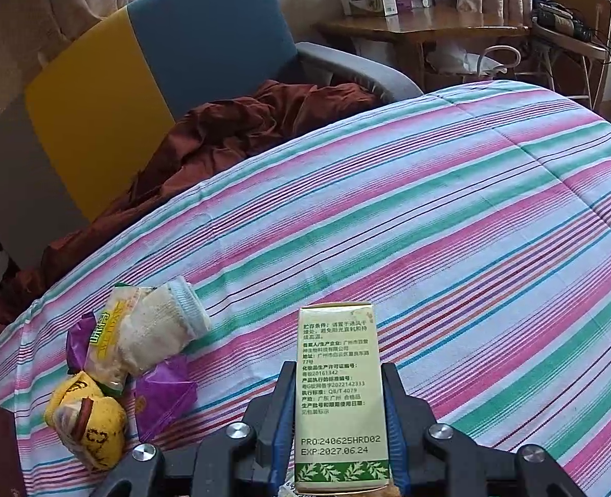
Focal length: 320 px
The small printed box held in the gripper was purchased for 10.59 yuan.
How far do you reckon the green carton at (340,390) is from the point at (161,324) in cm? Answer in JSON.
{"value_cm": 14.9}

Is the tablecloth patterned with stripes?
Yes, it is striped.

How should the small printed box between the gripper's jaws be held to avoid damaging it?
Grip it by its opposite sides with light, even pressure so that the cardboard is not crushed.

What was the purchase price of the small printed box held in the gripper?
The purchase price of the box was 10.59 yuan.

What depth does the camera see the green carton at (340,390) at in cm? Answer in JSON.
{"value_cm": 9.5}

what is distance of the spot at pixel (155,96) to the camera
Use cm. Answer in JSON.
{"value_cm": 68.7}

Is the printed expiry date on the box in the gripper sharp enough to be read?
Yes, it is legible.

